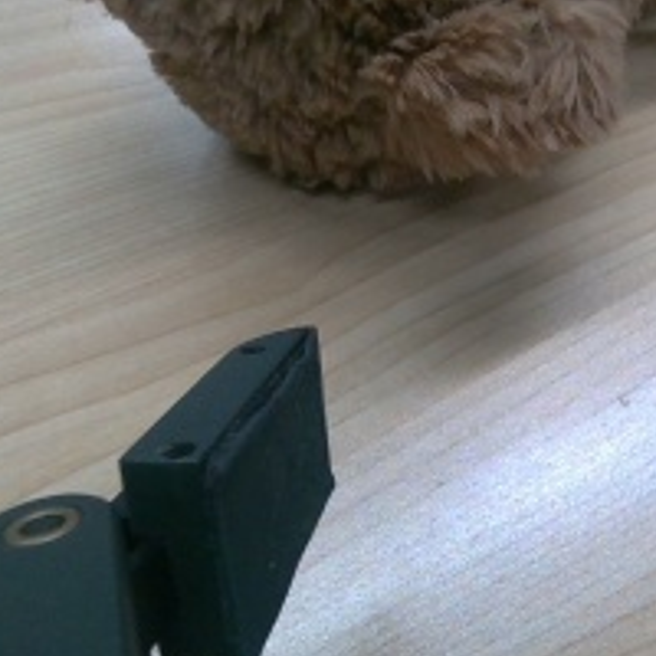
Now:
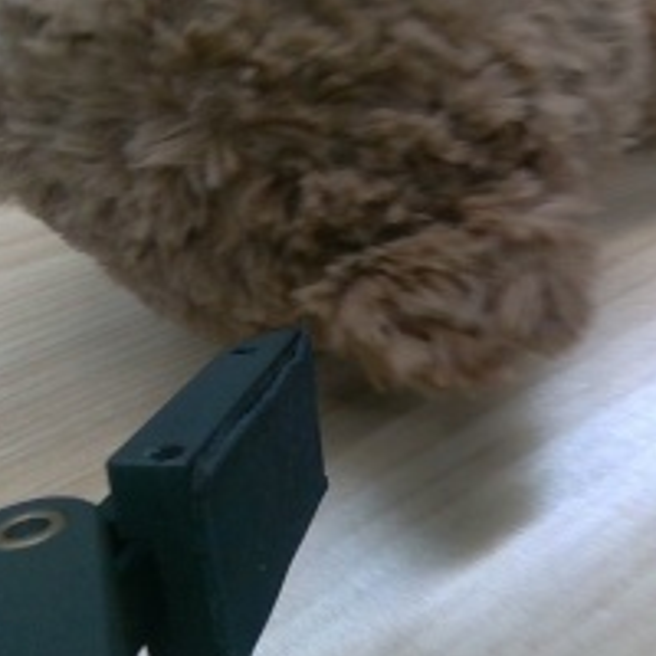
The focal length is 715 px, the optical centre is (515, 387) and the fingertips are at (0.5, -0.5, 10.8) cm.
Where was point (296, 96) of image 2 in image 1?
out of view
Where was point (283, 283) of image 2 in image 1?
[350, 65]
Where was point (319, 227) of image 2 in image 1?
[387, 5]
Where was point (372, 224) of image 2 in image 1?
[433, 1]
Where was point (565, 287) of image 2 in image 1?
[599, 76]
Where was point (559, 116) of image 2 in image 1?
out of view
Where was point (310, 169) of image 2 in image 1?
out of view
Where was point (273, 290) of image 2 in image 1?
[340, 73]
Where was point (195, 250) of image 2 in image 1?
[268, 40]
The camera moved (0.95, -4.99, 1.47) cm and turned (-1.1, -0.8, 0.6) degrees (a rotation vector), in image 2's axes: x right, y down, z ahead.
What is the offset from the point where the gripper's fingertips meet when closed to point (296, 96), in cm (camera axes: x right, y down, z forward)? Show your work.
Same point in image 1: out of view, so can't triangulate
Estimated depth ≈ 11.4 cm
Right of the camera = (x - centre x) * depth / focal length = (296 - 515) * 11.4 / 715 = -3.5 cm
Down from the camera = (y - centre y) * depth / focal length = (96 - 387) * 11.4 / 715 = -4.6 cm
Offset = (right, down, depth) - fingertips = (-3.5, -4.6, 11.4) - (0.5, -0.5, 10.8) = (-4.0, -4.1, 0.6) cm
Between the fingers? no
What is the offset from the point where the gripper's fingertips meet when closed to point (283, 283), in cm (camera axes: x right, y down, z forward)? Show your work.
Same point in image 1: (350, 65)
Lens distortion: small
With the camera's turn undone = (350, 65) rotated by (1.1, 0.8, -0.6) degrees = (356, 51)
Parallax in y = 51 - 283 = -232 px
Pixels from centre = 51 - 387 = -336 px
Depth = (focal length * move down - pixels from centre * move ahead) / parallax = (715 * (-4.99) - (-336) * 1.47) / (-232) = (-3567.85 - (-493.92)) / (-232) = -3073.93 / (-232) = 13.2 cm
Right of the camera = (x - centre x) * depth / focal length = (283 - 515) * 13.2 / 715 = -4.3 cm
Down from the camera = (y - centre y) * depth / focal length = (283 - 387) * 13.2 / 715 = -1.9 cm
Offset = (right, down, depth) - fingertips = (-4.3, -1.9, 13.2) - (0.5, -0.5, 10.8) = (-4.8, -1.4, 2.4) cm
Between the fingers? no
